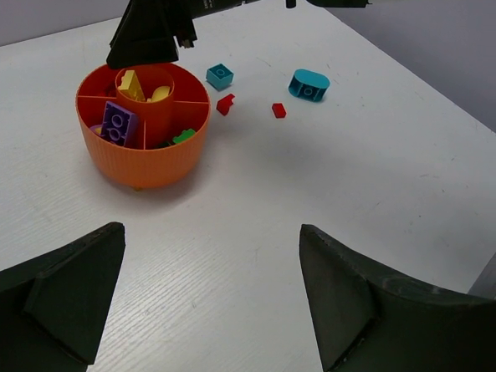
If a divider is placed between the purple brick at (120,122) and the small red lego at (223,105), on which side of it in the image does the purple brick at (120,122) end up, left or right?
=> left
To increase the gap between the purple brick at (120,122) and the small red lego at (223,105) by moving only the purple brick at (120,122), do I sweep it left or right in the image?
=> left
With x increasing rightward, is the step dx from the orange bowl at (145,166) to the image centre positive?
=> yes
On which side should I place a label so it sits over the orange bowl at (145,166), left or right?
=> left
